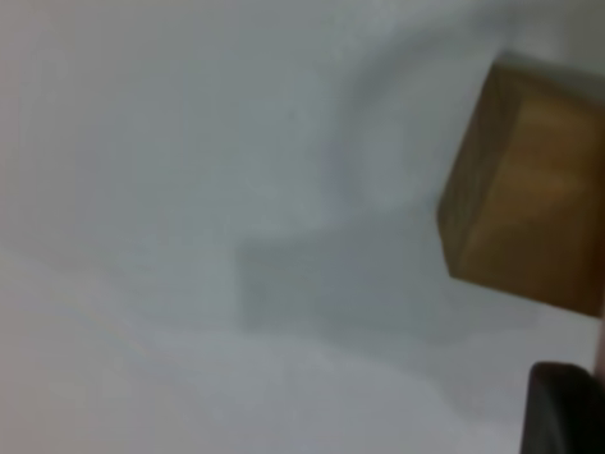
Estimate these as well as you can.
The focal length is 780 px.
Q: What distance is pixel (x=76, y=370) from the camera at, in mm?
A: 181
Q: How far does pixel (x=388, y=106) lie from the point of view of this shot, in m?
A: 0.154
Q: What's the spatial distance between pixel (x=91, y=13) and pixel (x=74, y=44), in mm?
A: 7
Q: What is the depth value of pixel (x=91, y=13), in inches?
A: 5.9
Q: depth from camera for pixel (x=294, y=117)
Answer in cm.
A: 15.6
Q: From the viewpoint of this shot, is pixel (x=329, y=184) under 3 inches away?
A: No.
